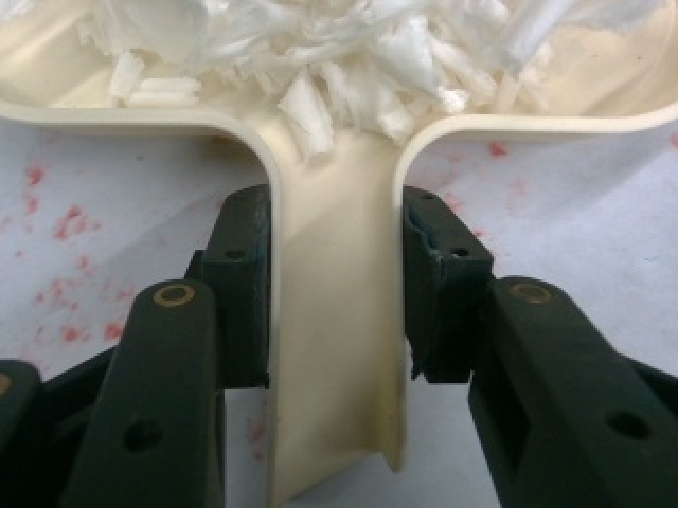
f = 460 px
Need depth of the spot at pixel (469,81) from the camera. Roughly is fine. 10cm.
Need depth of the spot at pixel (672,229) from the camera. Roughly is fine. 12cm.
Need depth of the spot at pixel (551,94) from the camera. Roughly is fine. 10cm.
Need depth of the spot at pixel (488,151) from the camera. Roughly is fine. 12cm.
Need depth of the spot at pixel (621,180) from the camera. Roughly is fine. 12cm.
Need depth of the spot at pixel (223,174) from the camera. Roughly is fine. 10cm.
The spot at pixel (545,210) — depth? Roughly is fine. 12cm.
